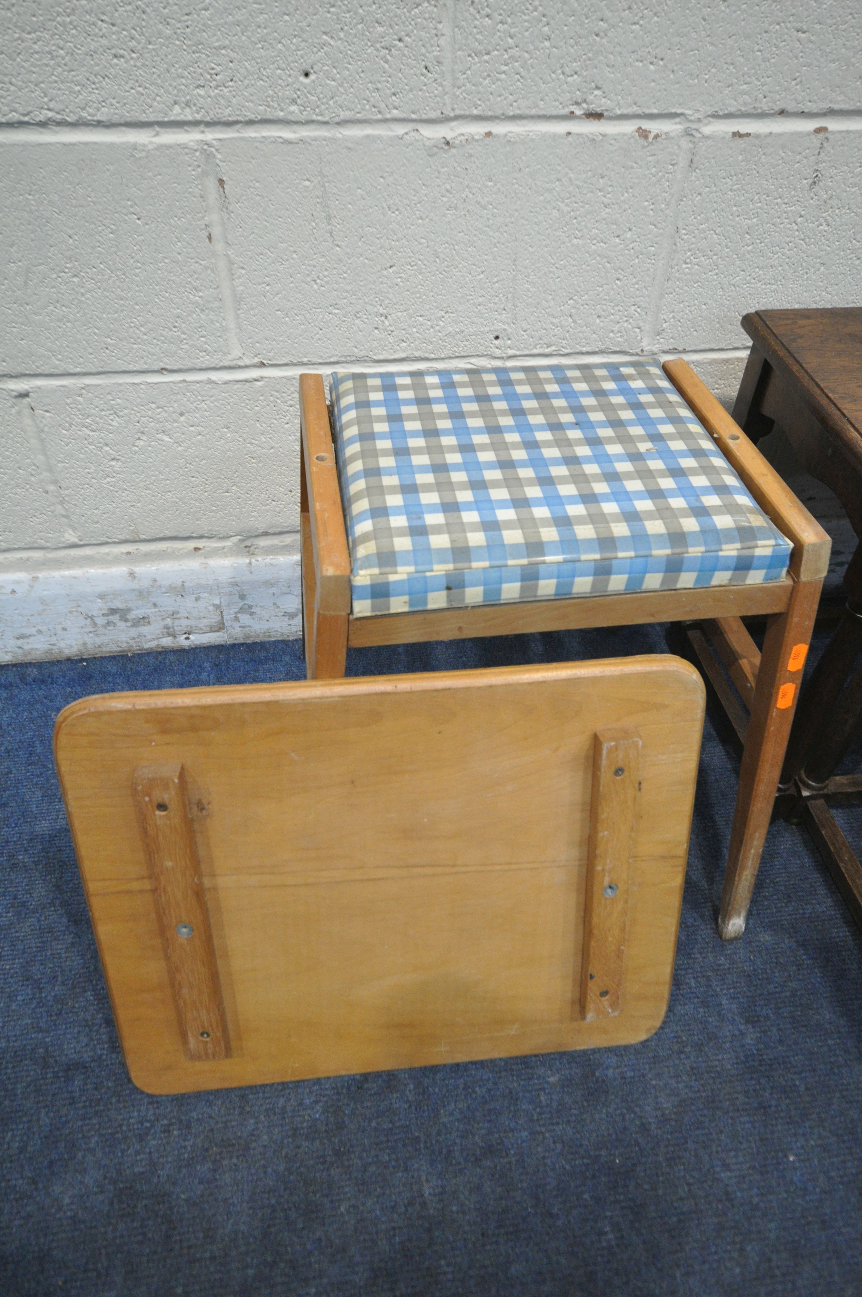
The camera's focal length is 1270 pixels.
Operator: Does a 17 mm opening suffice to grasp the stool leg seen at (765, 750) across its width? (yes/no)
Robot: no
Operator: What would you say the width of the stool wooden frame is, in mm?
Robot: 440
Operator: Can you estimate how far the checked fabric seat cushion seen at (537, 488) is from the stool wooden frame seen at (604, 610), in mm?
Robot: 116
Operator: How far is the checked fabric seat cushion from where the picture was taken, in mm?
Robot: 1063
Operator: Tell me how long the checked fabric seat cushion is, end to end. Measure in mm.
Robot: 364
